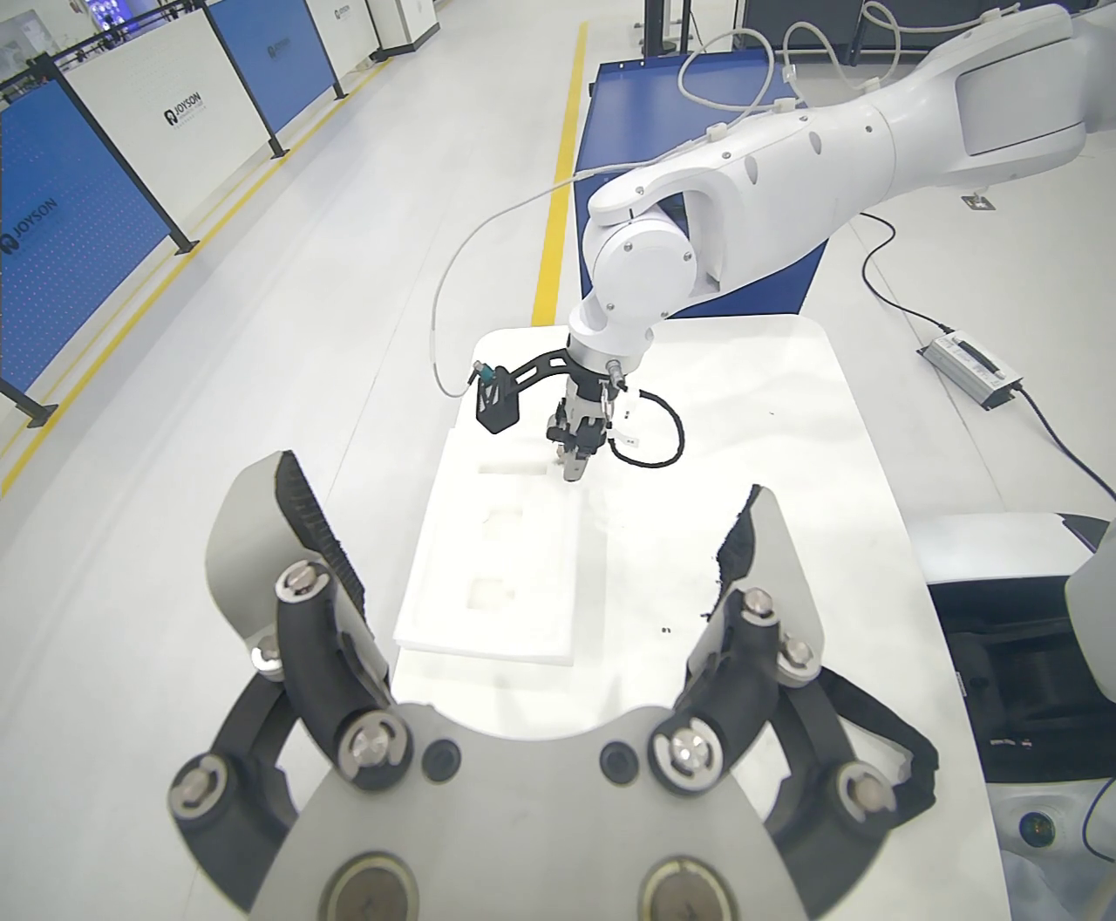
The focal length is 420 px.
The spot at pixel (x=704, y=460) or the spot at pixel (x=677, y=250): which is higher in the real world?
the spot at pixel (x=677, y=250)
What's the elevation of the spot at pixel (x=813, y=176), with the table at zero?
358 mm
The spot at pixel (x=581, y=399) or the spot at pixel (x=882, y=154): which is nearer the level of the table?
the spot at pixel (x=581, y=399)
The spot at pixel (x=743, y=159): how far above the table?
374 mm
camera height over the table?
501 mm
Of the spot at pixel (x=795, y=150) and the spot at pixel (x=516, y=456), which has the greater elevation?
the spot at pixel (x=795, y=150)
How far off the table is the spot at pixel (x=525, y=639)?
39 mm
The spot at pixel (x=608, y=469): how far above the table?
0 mm
